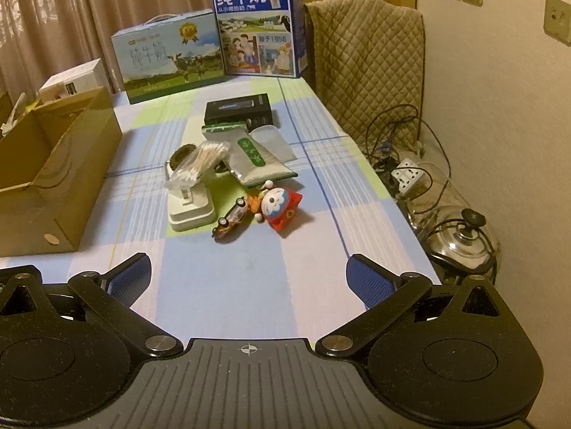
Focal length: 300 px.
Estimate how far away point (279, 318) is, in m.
0.282
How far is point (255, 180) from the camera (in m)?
0.390
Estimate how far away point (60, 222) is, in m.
0.351
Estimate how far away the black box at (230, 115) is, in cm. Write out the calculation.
Actual size ~ 12.4 cm
Edge pixels: (204, 119), (271, 110)
Size in the image = sqrt((271 - 204)**2 + (119 - 110)**2) = 68 px
Depth = focal length * actual size / size in the image = 300 * 12.4 / 68 = 54.7 cm
